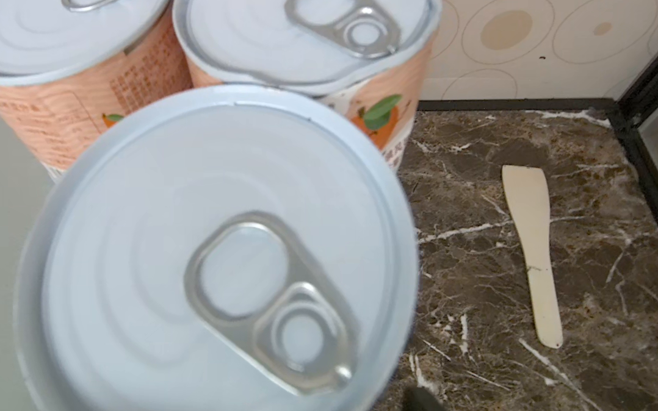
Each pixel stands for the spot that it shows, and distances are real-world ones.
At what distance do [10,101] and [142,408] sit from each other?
93 mm

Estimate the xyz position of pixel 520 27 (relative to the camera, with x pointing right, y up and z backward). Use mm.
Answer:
(241, 220, -589)

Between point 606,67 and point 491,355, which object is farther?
point 606,67

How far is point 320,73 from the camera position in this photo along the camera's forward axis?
100 mm

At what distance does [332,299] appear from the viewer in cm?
7.3

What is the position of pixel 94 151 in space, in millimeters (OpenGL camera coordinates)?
(-53, 11, -85)

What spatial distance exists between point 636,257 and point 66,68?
0.614 m

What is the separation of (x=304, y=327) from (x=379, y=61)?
0.062m

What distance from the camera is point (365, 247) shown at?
7.8 centimetres

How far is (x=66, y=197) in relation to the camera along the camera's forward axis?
0.262 feet

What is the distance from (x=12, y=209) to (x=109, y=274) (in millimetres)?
111

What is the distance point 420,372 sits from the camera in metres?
0.470

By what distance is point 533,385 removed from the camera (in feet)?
1.559

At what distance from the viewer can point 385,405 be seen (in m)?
0.453

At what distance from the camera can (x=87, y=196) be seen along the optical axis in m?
0.081

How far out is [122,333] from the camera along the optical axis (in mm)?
69

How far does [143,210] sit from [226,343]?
32mm

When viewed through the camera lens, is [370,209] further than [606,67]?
No

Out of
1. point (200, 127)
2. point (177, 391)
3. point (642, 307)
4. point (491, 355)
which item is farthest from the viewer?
point (642, 307)

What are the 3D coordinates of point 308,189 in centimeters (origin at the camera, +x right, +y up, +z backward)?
(-0.5, 0.3, -8.3)

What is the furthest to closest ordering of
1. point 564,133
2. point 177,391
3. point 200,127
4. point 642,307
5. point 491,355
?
point 564,133 > point 642,307 > point 491,355 > point 200,127 > point 177,391

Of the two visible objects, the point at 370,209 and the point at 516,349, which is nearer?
the point at 370,209

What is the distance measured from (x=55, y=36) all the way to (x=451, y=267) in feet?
1.605
